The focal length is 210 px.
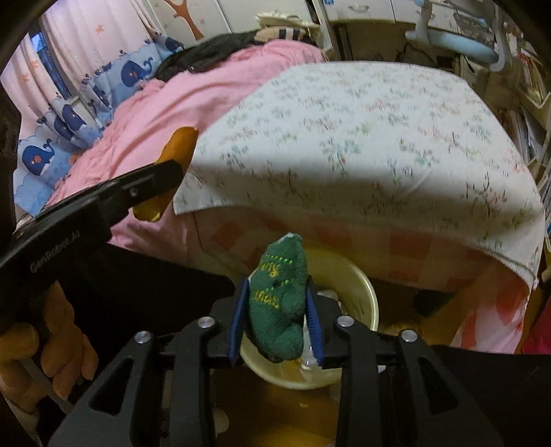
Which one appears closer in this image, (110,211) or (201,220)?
(110,211)

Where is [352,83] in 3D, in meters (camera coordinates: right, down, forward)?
(0.149, -0.284, 0.315)

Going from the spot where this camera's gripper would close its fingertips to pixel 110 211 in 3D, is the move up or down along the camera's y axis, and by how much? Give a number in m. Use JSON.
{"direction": "up", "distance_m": 0.045}

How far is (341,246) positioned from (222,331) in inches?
10.44

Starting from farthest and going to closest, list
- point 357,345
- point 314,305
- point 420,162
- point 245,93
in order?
point 245,93, point 420,162, point 314,305, point 357,345

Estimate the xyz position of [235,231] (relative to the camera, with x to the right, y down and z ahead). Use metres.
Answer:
(-0.079, 0.002, 0.414)

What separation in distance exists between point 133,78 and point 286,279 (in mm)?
1717

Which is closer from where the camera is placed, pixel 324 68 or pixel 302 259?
pixel 302 259

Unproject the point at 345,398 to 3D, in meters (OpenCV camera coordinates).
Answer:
(0.020, 0.048, 0.044)

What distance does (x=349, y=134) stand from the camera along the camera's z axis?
0.682 ft

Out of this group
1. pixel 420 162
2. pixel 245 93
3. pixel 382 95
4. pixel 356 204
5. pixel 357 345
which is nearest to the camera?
pixel 357 345

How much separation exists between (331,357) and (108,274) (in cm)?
26.6

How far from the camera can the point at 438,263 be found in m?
0.232

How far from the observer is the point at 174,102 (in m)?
0.362

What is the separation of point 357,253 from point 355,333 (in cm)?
25.2

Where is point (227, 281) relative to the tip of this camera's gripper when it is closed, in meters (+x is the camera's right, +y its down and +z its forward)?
(-0.094, 0.062, 0.268)

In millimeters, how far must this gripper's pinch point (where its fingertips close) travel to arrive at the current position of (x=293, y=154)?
144

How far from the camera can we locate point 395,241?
0.791ft

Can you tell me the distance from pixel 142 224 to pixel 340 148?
0.275 meters

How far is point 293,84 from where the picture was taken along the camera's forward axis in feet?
1.250

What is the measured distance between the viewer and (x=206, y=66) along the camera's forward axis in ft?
1.950

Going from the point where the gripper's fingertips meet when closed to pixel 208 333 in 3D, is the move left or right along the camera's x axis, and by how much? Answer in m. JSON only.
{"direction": "left", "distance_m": 0.027}

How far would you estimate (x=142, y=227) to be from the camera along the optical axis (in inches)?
10.29

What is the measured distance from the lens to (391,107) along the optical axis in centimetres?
23.0

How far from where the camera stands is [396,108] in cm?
22.5

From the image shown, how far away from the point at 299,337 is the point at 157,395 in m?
0.068

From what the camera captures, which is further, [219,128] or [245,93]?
[245,93]
